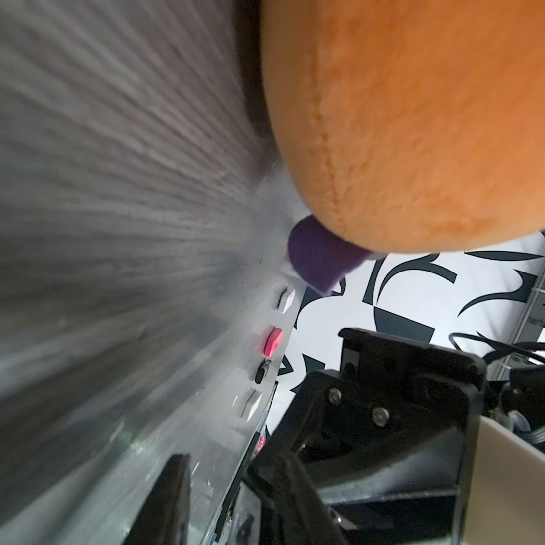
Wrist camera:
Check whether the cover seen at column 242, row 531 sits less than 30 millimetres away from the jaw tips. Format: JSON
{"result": true}
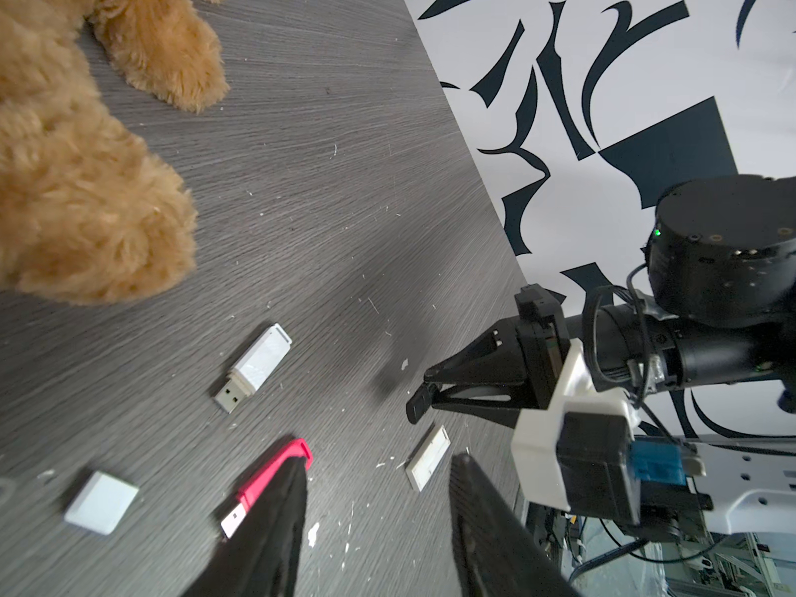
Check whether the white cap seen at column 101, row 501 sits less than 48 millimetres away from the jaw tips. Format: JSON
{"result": false}
